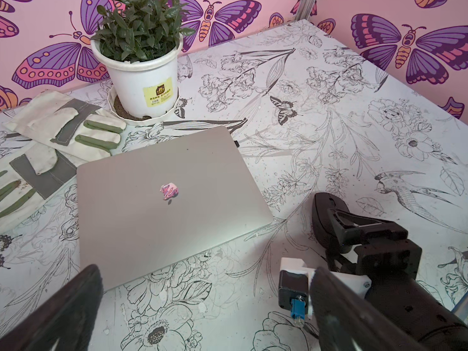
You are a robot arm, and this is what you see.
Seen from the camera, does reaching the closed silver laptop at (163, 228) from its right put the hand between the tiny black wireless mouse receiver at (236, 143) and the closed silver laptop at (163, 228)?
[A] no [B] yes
[B]
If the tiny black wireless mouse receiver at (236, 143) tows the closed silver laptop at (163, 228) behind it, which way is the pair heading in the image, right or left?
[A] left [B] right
[B]
